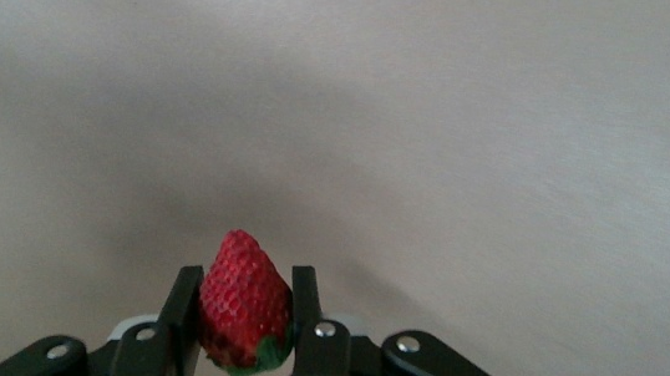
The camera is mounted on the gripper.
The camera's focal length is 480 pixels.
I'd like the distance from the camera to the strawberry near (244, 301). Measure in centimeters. The depth is 13.2 centimeters.
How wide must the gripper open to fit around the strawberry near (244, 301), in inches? That'd be about 1.0 inches.
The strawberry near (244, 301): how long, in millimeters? It's 41 millimeters long.
